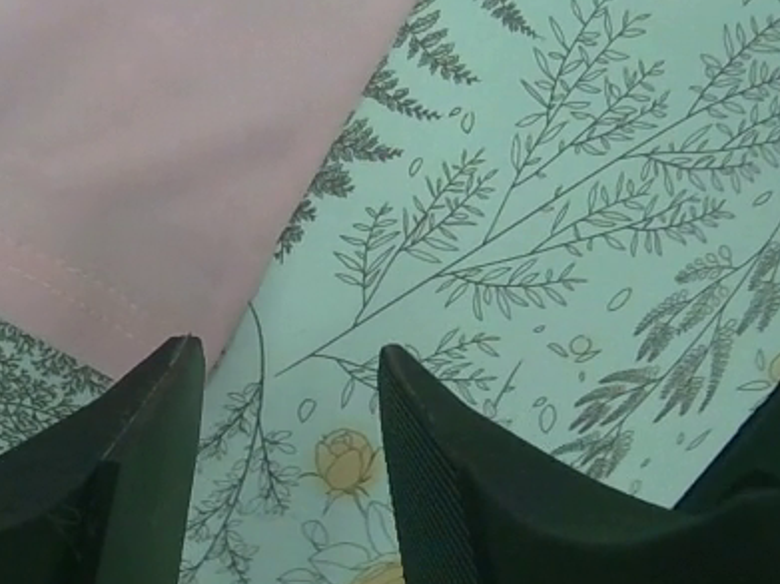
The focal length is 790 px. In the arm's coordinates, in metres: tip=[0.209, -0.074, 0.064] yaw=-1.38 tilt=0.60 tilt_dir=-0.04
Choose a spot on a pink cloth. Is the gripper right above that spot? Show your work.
Pink cloth: pixel (42, 34)
Going straight down, the gripper lands at: (255, 273)
Gap right in the picture ≈ -0.047 m
Gap up in the picture ≈ 0.058 m
Picture right, in the arm's axes = (cos(yaw), sin(yaw)) = (cos(-1.38), sin(-1.38)) = (0.190, -0.982)
Picture up, in the arm's axes = (-sin(yaw), cos(yaw)) = (0.982, 0.190)
Move = gap right × picture right + gap up × picture up = -0.047 × (0.190, -0.982) + 0.058 × (0.982, 0.190) = (0.048, 0.057) m
Goal = tip + move = (0.209, -0.074) + (0.048, 0.057) = (0.257, -0.017) m
Length of the move = √(0.048² + 0.057²) = 0.075 m
Lined up (within 0.02 m)? 0.075 ≥ 0.02, so no
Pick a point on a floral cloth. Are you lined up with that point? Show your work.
Floral cloth: pixel (647, 134)
Going straight down, the gripper lands at: (255, 273)
Gap right in the picture ≈ 0.102 m
Gap up in the picture ≈ 0.033 m
Picture right, in the arm's axes = (cos(yaw), sin(yaw)) = (cos(-1.38), sin(-1.38)) = (0.190, -0.982)
Picture up, in the arm's axes = (-sin(yaw), cos(yaw)) = (0.982, 0.190)
Move = gap right × picture right + gap up × picture up = 0.102 × (0.190, -0.982) + 0.033 × (0.982, 0.190) = (0.052, -0.094) m
Goal = tip + move = (0.209, -0.074) + (0.052, -0.094) = (0.261, -0.168) m
Length of the move = √(0.052² + (-0.094)²) = 0.107 m
Lined up (within 0.02 m)? 0.107 ≥ 0.02, so no
